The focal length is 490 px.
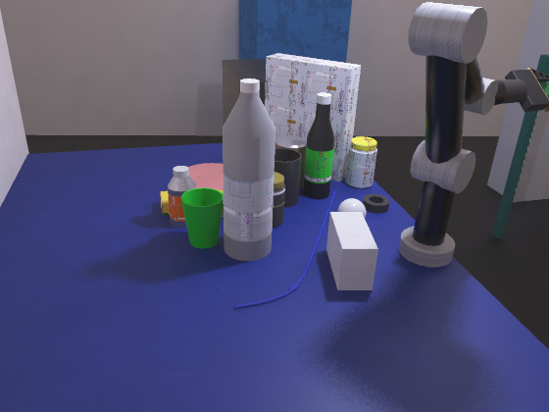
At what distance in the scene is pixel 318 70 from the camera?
1092 millimetres

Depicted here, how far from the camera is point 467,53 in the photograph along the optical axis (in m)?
0.656

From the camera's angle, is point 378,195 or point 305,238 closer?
point 305,238

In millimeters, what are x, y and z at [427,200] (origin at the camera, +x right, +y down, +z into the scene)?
(263, -10, 836)

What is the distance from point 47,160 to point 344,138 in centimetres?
75.3

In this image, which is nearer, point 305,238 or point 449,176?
point 449,176

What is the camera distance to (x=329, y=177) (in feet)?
3.545

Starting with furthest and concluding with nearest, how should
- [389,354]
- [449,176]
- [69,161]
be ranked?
[69,161]
[449,176]
[389,354]

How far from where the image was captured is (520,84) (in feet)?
3.484

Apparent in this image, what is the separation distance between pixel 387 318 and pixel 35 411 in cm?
49.0

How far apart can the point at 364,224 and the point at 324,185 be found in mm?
259

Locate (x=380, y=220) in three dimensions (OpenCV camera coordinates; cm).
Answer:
(22.2, 2.9, 101.7)

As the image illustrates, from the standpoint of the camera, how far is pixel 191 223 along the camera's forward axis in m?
0.870

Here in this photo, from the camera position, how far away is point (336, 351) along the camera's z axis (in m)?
0.682

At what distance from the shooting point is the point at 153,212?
101.2cm

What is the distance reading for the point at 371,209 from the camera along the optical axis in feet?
3.421

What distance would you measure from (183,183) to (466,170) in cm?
50.4

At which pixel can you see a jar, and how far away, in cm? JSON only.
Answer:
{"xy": [361, 162], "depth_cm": 111.1}

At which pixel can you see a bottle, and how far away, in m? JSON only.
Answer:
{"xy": [248, 176], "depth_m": 0.790}
